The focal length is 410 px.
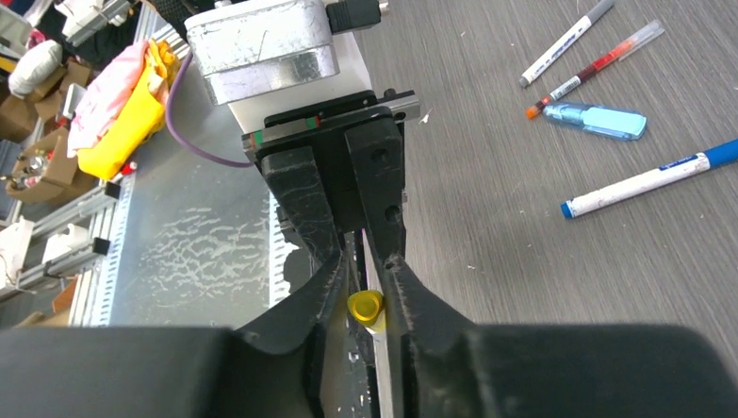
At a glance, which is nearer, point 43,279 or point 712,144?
point 712,144

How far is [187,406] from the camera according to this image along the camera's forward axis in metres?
0.030

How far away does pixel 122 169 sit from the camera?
2.619 ft

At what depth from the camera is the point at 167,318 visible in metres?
0.585

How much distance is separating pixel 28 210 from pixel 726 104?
3658 mm

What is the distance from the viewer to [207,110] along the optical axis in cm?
73.6

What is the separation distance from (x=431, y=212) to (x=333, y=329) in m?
0.353

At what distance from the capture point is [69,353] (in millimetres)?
33

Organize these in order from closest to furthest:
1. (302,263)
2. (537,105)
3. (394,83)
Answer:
(537,105) < (302,263) < (394,83)

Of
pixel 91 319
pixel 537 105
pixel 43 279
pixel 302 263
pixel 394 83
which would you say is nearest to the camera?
pixel 537 105

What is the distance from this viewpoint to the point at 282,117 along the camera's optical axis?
0.571ft

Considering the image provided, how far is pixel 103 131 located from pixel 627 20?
0.847 metres

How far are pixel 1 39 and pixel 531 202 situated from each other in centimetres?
520.1

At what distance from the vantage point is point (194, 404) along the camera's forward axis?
0.031 metres

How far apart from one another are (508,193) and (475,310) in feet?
0.390

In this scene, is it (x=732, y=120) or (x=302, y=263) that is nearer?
(x=732, y=120)

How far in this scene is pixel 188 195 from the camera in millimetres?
667

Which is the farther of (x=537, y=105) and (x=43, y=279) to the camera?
(x=43, y=279)

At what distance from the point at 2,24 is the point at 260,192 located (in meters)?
4.865

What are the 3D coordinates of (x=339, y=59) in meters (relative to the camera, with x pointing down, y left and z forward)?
(-0.060, 0.012, 0.163)

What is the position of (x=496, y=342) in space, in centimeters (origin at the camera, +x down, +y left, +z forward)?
(1.1, -1.0, 3.3)

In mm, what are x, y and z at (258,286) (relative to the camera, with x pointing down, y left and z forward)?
(98, 140, 518)

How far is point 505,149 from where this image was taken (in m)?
0.421
